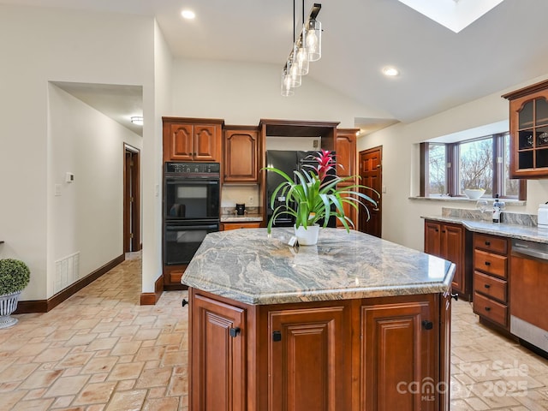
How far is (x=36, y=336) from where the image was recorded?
2531 mm

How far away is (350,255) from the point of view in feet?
5.30

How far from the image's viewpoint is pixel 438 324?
119 cm

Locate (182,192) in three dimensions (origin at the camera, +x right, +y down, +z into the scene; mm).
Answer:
(-1152, -168, 3732)

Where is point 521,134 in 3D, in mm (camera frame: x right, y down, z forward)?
(2250, -651, 2691)

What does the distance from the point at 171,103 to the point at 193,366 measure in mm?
3940

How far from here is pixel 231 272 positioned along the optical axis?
1.27 meters

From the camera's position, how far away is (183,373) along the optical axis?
202 cm

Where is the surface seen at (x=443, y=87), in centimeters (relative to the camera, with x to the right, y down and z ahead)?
(201, -139, 349)

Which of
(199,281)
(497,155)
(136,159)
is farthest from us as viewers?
(136,159)

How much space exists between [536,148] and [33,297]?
4973mm

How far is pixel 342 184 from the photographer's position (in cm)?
470

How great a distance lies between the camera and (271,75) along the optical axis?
457 cm

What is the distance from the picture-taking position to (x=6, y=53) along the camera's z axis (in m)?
2.98

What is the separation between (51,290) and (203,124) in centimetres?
253

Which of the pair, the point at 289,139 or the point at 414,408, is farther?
the point at 289,139

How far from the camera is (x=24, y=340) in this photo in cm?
247

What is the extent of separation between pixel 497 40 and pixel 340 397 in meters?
3.19

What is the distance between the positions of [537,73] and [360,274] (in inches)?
119

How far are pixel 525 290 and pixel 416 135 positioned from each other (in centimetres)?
290

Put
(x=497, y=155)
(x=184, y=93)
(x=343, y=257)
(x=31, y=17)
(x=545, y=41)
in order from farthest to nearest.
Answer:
(x=184, y=93), (x=497, y=155), (x=31, y=17), (x=545, y=41), (x=343, y=257)

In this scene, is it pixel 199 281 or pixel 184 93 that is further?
pixel 184 93
